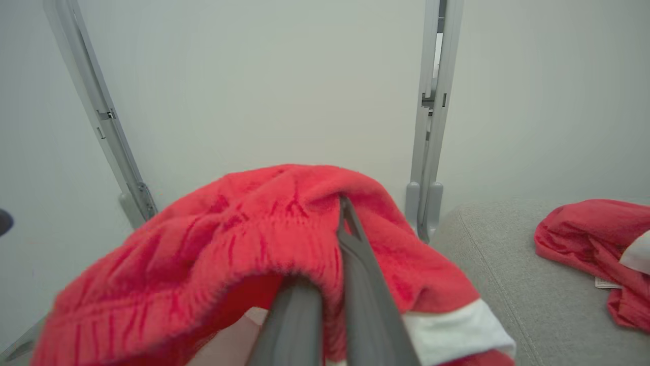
Taking depth into account, the spot at pixel [51, 33] and the seat @ [508, 264] are 1064 millimeters apart.
Relative to the camera, the spot at pixel [360, 142] sits at a depth of 733 millimeters.
Seen from the camera, the seat @ [508, 264] lies at a depth of 319 millimeters.
From the lens, the spot at pixel [82, 64] is about 669 millimeters away.
